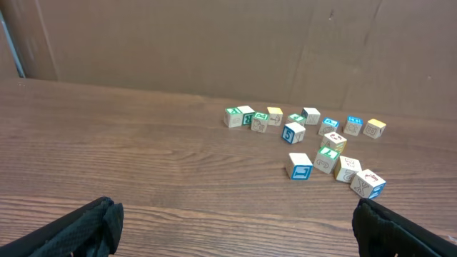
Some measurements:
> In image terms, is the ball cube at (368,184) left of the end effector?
no
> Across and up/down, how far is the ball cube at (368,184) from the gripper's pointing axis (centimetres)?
right 20 centimetres and down 15 centimetres
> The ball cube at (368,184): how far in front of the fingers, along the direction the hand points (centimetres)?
19 centimetres
